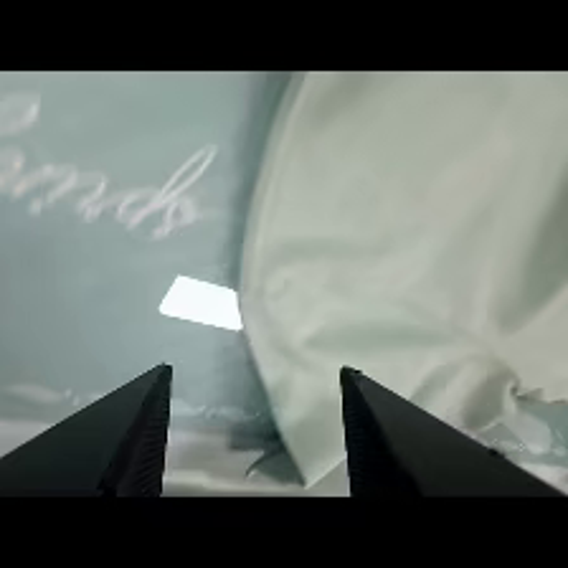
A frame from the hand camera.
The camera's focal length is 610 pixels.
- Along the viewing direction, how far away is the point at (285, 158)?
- 260 mm
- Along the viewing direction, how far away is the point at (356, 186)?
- 280 mm
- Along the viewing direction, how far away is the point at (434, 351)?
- 373 mm
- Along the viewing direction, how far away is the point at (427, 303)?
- 344 mm
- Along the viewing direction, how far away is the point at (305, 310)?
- 313 mm
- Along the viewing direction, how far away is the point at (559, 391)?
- 457 mm
